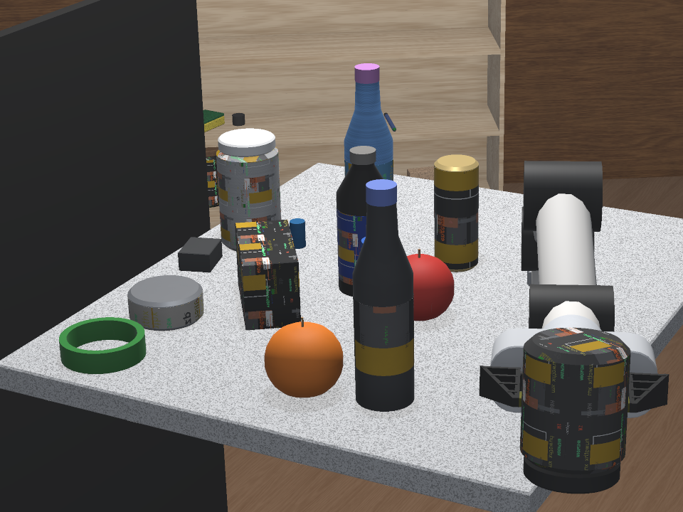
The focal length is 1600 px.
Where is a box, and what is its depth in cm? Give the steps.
Position in the image: (267, 274)
Endpoints: (237, 276), (298, 272)
Span in the image = √((298 − 237)² + (276 − 272)²) = 61 px
True span ≈ 6.9 cm
Depth = focal length × true span ÷ span in the image = 1600 × 6.9 ÷ 61 = 181.0 cm
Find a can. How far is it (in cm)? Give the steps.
Position in the image: (166, 302)
Endpoints: (128, 305), (203, 300)
Span in the image = √((203 − 128)² + (305 − 300)²) = 75 px
True span ≈ 8.4 cm
Depth = focal length × true span ÷ span in the image = 1600 × 8.4 ÷ 75 = 179.2 cm
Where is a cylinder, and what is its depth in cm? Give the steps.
Position in the image: (298, 232)
Endpoints: (297, 218), (298, 248)
Span in the image = √((298 − 297)² + (248 − 218)²) = 30 px
True span ≈ 3.8 cm
Depth = focal length × true span ÷ span in the image = 1600 × 3.8 ÷ 30 = 202.7 cm
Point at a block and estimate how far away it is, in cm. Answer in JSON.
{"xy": [200, 254], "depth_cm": 193.4}
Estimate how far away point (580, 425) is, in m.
1.130
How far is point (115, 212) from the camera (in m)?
2.228
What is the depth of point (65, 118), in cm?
209.4
